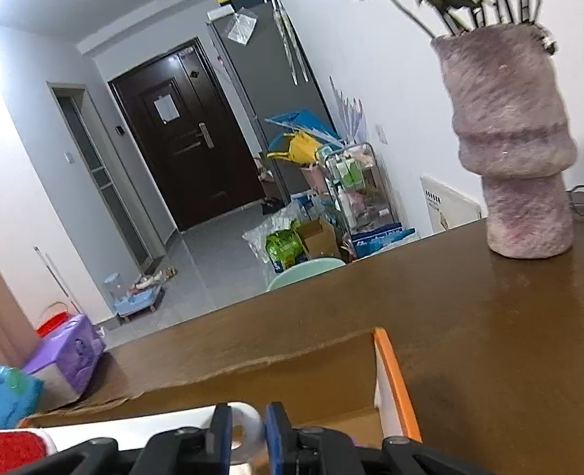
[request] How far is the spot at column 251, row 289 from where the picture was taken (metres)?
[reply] It's 2.563 m away.
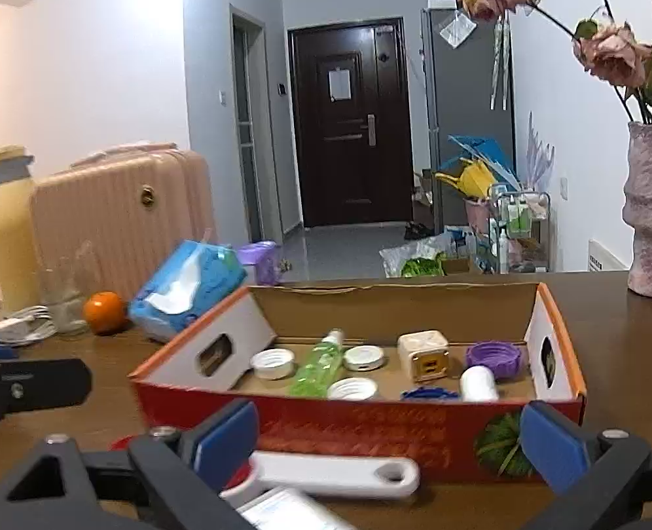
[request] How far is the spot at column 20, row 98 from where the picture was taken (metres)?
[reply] It's 2.997 m away.
